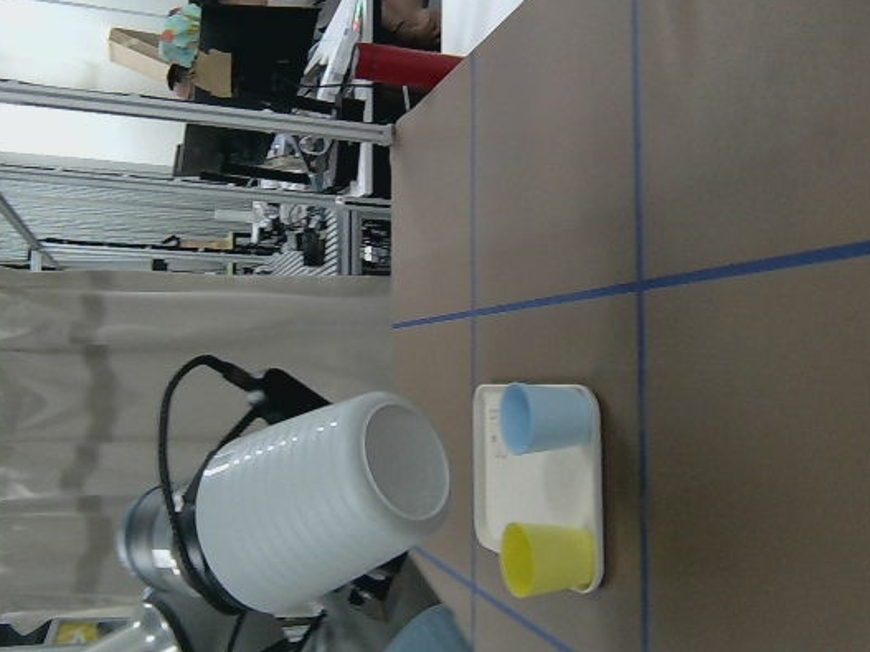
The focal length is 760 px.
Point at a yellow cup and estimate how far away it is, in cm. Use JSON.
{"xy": [547, 558], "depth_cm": 75.5}
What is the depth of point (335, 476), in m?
0.38
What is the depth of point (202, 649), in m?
0.58
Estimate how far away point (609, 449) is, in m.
0.79
